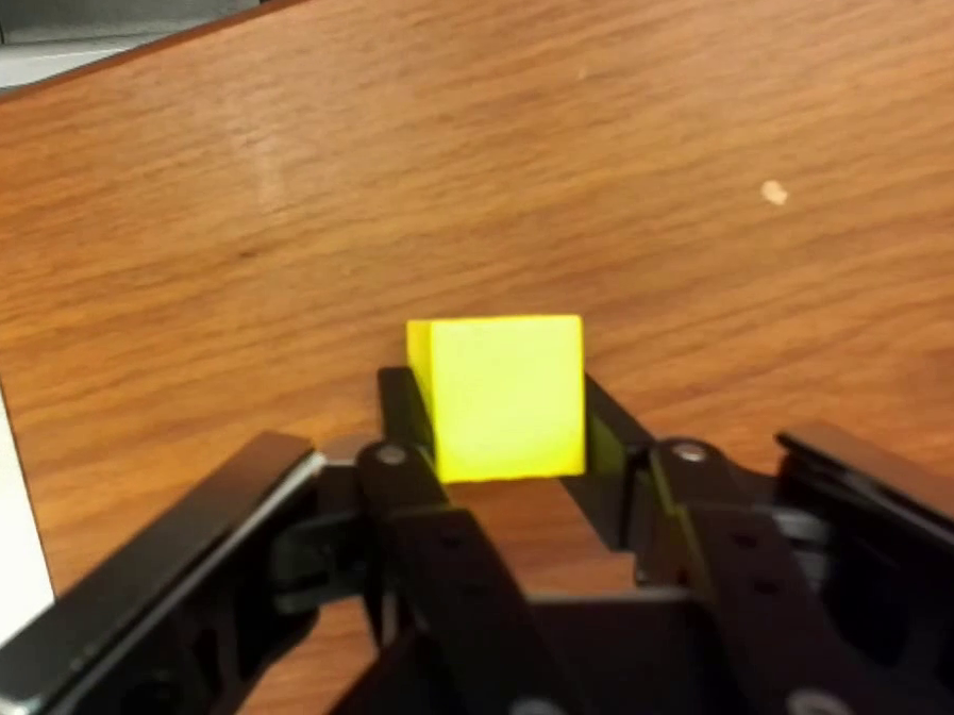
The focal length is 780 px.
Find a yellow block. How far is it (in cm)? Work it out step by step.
Position in the image: (498, 365)
Edge pixels: (494, 318), (501, 478)
Span in pixels = sqrt((501 - 494)**2 + (478 - 318)**2) = 160 px
Physical span ~ 3.1 cm
Distance from the camera = focal length * physical span / span in pixels = 780 * 3.1 / 160 = 15.1 cm
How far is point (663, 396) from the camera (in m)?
0.180
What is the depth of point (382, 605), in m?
0.106
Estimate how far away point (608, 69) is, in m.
0.181
